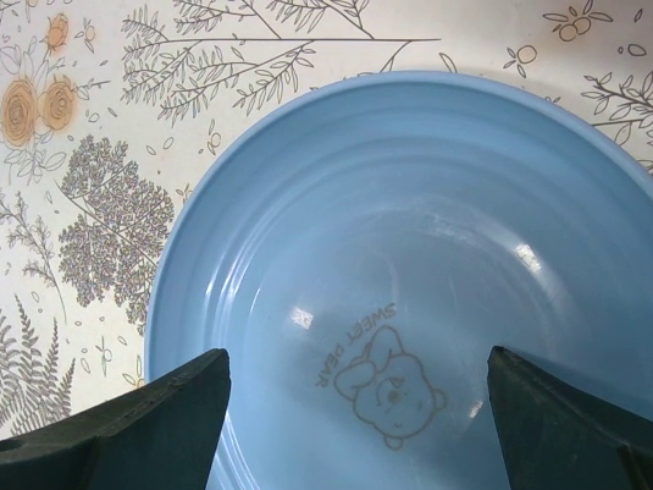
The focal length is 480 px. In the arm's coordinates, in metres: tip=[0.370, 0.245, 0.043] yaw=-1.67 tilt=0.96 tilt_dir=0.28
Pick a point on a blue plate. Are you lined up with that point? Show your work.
Blue plate: pixel (404, 223)
Going straight down, the gripper lands at: (390, 352)
Offset right in the image ≈ 0.004 m
Offset up in the image ≈ 0.046 m
Image right, in the arm's axes = (cos(yaw), sin(yaw)) = (cos(-1.67), sin(-1.67)) = (-0.099, -0.995)
Image up, in the arm's axes = (-sin(yaw), cos(yaw)) = (0.995, -0.099)
Move = offset right × image right + offset up × image up = 0.004 × (-0.099, -0.995) + 0.046 × (0.995, -0.099) = (0.045, -0.009) m
Goal = tip + move = (0.370, 0.245) + (0.045, -0.009) = (0.415, 0.236) m
Length of the move = √(0.045² + (-0.009)²) = 0.046 m
Lined up (within 0.02 m)? 0.046 ≥ 0.02, so no
